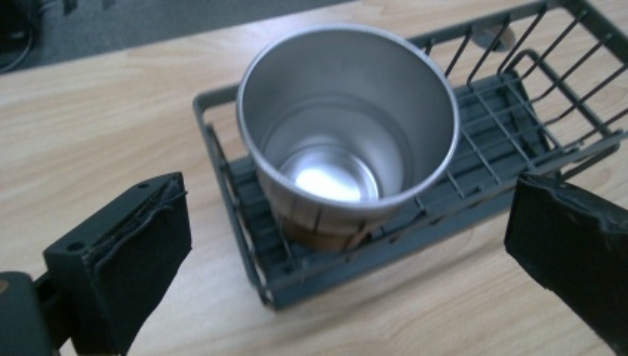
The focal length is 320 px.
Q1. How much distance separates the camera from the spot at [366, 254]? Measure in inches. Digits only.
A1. 8.1

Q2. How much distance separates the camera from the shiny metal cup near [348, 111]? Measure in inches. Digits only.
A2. 6.5

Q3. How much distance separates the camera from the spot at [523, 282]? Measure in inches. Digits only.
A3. 8.5

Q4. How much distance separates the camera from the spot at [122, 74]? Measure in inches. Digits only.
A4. 10.8

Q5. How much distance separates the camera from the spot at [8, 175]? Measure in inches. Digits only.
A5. 9.1

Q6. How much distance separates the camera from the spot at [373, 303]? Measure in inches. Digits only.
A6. 8.1

